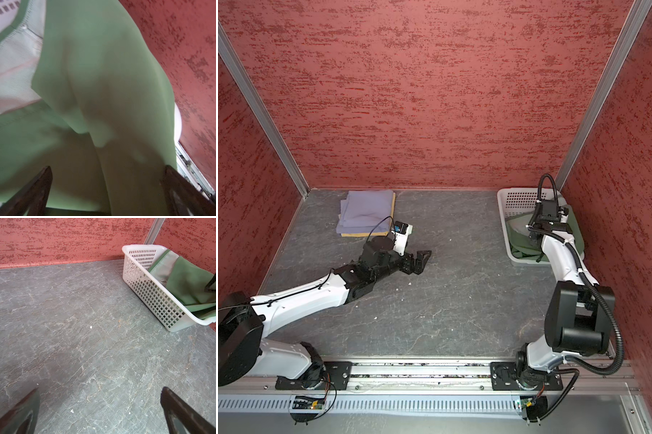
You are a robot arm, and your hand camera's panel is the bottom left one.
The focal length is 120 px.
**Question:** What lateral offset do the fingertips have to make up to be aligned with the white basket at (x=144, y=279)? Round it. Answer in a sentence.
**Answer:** With respect to the gripper tips, the lateral displacement of the white basket at (x=144, y=279) is 6 inches to the right.

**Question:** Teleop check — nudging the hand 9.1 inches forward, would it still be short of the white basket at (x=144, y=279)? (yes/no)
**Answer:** yes

